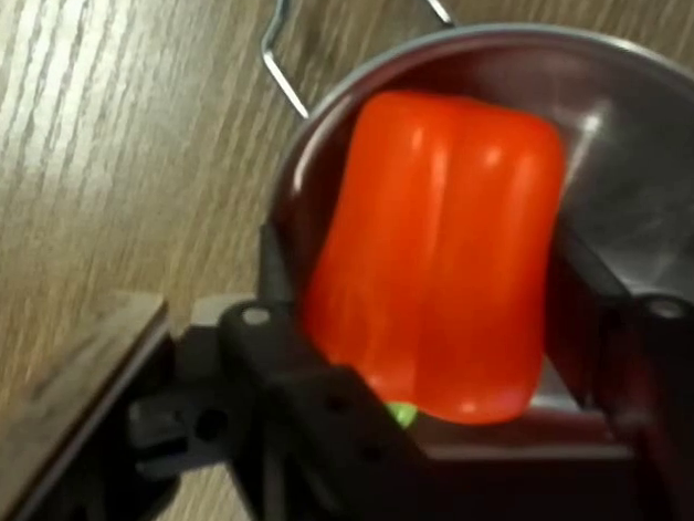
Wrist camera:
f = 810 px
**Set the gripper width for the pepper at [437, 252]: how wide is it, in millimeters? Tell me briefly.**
The breadth of the pepper at [437, 252] is about 39 millimeters.

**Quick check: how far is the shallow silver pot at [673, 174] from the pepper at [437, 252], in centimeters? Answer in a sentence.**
A straight line from the shallow silver pot at [673, 174] to the pepper at [437, 252] would be 6.1 centimeters long.

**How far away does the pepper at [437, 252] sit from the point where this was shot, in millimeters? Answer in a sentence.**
The pepper at [437, 252] appears at a camera distance of 143 millimeters.

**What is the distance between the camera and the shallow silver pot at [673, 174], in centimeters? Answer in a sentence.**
In camera coordinates, the shallow silver pot at [673, 174] has a depth of 16.8 centimeters.

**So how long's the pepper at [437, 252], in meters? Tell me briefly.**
Lengthwise, the pepper at [437, 252] comes in at around 0.056 meters.

